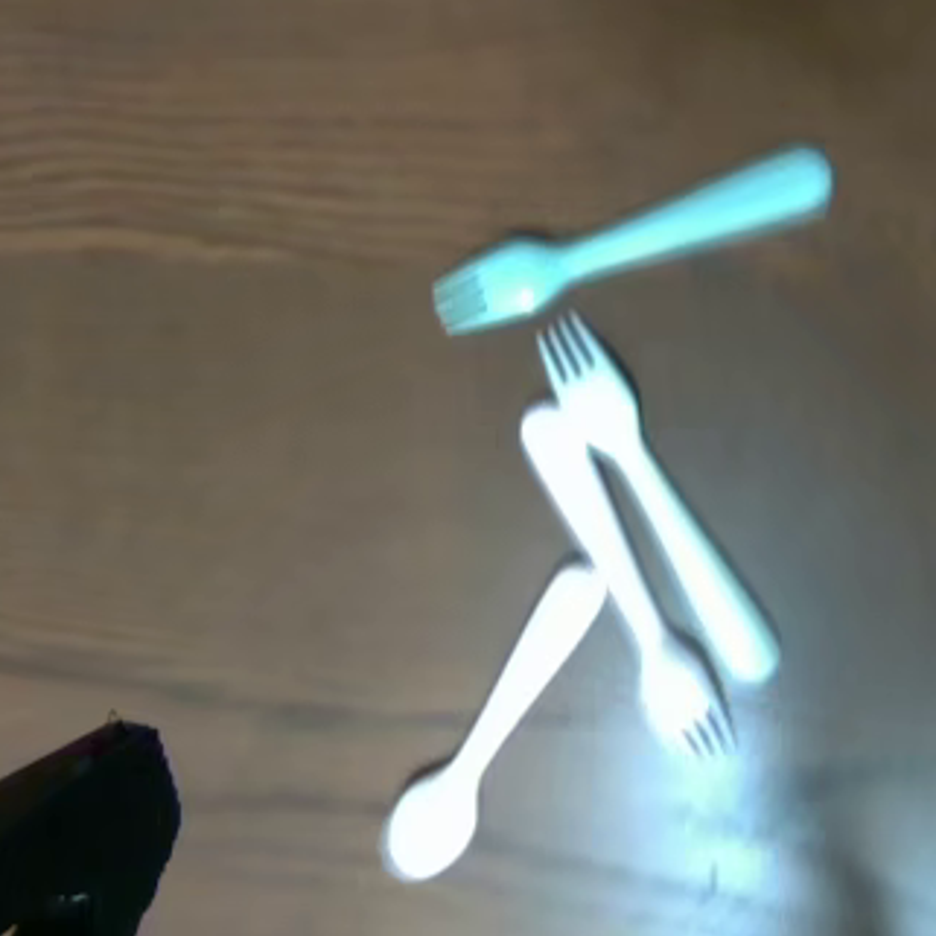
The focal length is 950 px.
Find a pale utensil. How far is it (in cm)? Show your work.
Pixel: (596, 392)
Endpoints: (553, 327), (768, 674)
Apparent span = sqrt((768 - 553)**2 + (674 - 327)**2) = 408 px
Physical span ~ 16.2 cm
Distance from the camera = focal length * physical span / apparent span = 950 * 16.2 / 408 = 37.7 cm
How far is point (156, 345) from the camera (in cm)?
40.6
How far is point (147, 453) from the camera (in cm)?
41.2
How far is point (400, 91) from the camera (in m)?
0.378
